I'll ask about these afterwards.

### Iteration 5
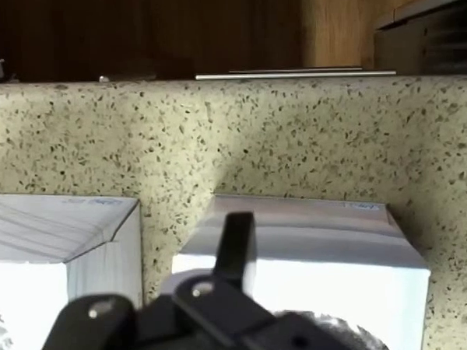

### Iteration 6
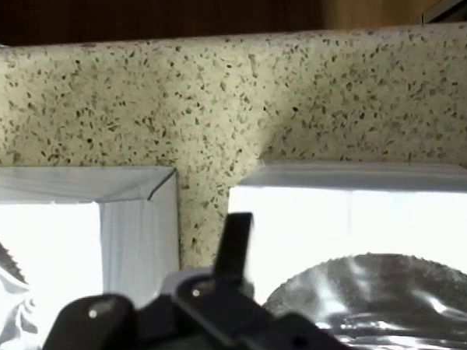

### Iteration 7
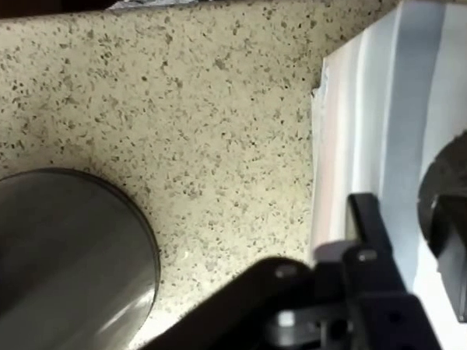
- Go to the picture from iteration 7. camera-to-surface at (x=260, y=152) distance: 0.434 m
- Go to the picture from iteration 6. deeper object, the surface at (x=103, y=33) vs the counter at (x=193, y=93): The surface at (x=103, y=33)
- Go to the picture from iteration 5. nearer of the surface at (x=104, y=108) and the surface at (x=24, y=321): The surface at (x=24, y=321)
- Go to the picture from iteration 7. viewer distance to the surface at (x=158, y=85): 0.434 m
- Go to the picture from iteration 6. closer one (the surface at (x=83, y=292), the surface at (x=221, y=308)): The surface at (x=221, y=308)
